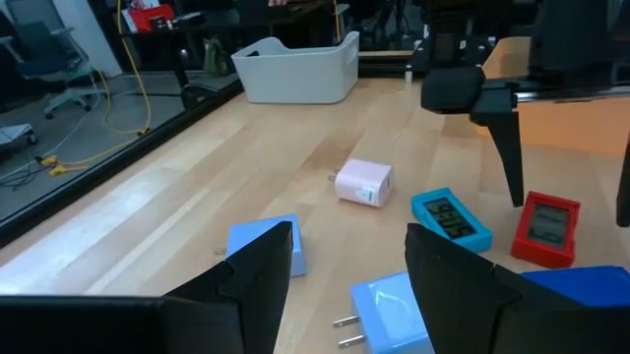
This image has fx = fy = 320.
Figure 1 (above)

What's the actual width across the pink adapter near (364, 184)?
5.1 centimetres
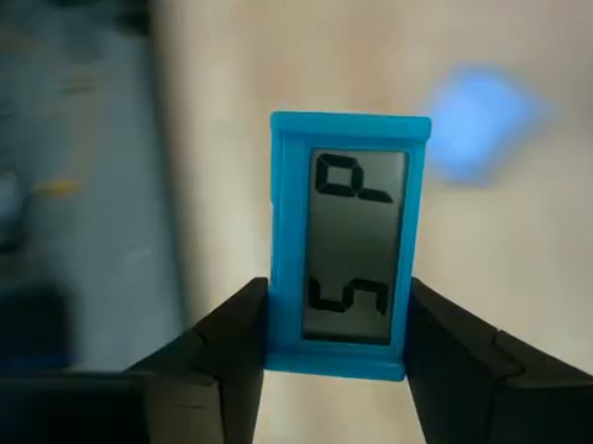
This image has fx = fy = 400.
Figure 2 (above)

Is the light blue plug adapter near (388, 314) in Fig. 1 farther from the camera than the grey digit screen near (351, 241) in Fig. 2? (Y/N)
Y
